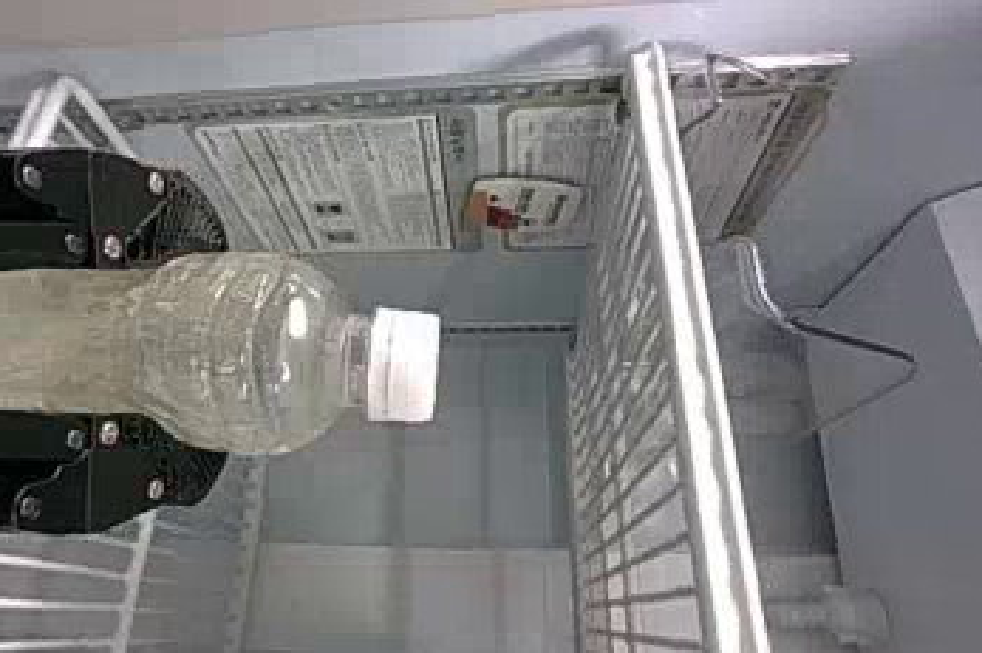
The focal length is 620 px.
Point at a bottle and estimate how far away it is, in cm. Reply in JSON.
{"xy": [213, 343], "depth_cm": 13.7}
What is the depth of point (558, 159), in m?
0.36
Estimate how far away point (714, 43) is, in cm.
28.0
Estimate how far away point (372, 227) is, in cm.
42.9
